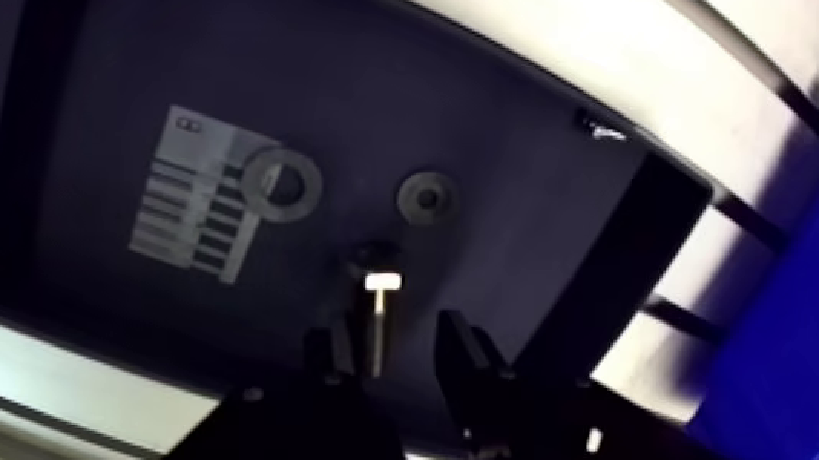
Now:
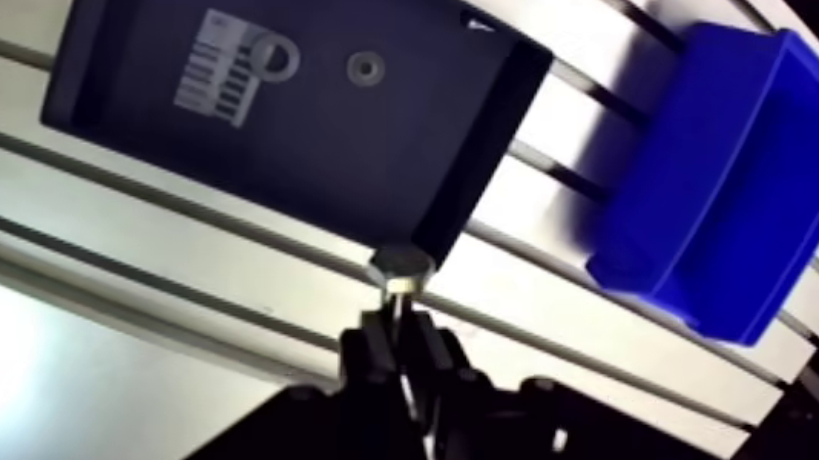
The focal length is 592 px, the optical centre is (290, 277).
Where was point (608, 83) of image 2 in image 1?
[749, 196]
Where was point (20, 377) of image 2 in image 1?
out of view
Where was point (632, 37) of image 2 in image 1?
[788, 133]
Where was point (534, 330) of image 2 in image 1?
out of view
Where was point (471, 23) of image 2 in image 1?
[596, 130]
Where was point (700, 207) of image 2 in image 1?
out of view
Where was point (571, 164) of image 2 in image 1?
[689, 304]
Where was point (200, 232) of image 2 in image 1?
[186, 403]
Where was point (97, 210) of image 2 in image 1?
[47, 372]
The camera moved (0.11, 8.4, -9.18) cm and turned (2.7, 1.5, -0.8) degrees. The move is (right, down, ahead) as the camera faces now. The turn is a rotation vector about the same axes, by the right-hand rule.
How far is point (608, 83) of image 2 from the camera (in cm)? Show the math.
Same point in image 1: (749, 196)
Lens distortion: too large to triangulate
Depth by eye ~ 26.8 cm
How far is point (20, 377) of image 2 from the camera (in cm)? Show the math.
Same point in image 1: out of view, so can't triangulate
Depth by eye ~ 35.0 cm
